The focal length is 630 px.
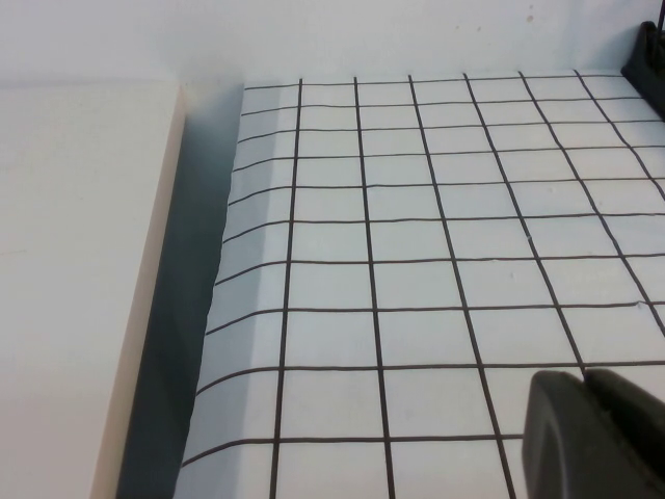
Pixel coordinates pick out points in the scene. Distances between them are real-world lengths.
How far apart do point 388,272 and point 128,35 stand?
350mm

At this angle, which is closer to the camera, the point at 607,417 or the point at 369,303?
the point at 607,417

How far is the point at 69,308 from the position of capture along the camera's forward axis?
386 mm

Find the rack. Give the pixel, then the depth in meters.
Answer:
(648,62), 0.634 meters

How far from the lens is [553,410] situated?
109mm

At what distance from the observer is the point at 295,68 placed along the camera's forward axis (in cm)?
63.3

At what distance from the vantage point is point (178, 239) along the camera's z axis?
2.114 feet

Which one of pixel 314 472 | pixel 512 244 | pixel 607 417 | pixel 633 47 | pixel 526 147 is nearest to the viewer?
pixel 607 417

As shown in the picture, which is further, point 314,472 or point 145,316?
point 145,316

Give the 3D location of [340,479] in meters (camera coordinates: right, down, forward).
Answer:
(0.003, 0.112, 0.318)

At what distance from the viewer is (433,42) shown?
64.0cm

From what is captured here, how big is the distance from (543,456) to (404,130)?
0.487 metres

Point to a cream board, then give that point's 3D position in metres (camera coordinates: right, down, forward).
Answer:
[73, 260], at (-0.172, 0.003, 0.418)

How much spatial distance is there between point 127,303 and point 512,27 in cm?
47.7

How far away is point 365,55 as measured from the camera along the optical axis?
25.04 inches

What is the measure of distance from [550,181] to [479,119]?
109mm

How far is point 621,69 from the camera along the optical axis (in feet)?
2.255

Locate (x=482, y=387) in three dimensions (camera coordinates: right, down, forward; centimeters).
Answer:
(8.6, 7.6, 36.8)

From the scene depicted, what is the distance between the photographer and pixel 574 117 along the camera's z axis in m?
0.602
